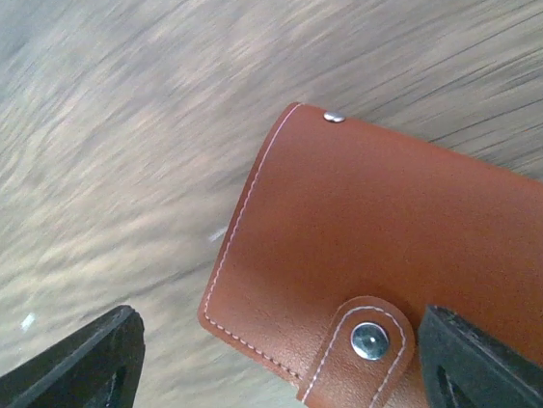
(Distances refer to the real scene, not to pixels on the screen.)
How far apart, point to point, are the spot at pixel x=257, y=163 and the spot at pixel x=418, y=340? 6.7 cm
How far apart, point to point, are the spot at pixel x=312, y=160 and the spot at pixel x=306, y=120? 1.4 cm
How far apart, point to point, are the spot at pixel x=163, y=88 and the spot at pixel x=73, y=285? 9.9 cm
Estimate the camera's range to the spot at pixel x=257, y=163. 11.8 cm
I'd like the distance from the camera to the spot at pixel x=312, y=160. 11.0 cm
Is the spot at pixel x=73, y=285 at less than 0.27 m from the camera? yes
